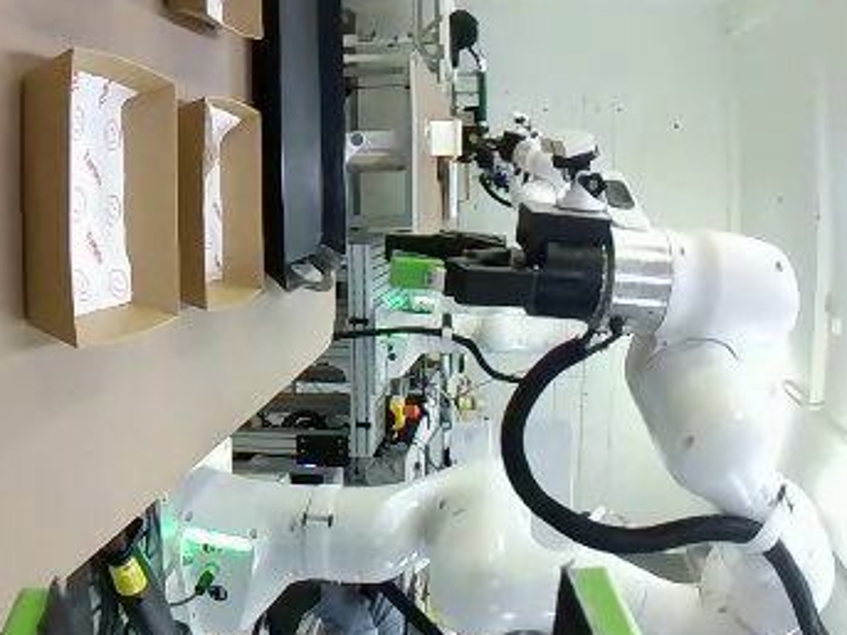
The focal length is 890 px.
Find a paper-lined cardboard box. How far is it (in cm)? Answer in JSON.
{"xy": [238, 193], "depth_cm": 71.6}
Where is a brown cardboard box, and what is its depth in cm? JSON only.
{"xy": [45, 100], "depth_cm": 40.9}
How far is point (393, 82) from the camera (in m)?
2.76
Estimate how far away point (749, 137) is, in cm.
444.8
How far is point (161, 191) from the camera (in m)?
0.53
